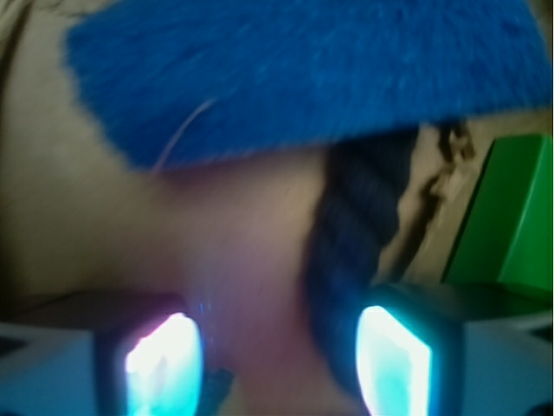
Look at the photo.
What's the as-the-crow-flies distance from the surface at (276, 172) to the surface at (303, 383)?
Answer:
About 5.8cm
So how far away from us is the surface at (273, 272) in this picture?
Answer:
About 7.1cm
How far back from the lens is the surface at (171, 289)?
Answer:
About 6.7cm
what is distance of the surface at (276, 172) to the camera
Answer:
About 6.7cm
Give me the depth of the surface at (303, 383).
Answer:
About 7.7cm
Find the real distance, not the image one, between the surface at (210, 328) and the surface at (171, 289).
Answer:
About 1.4cm
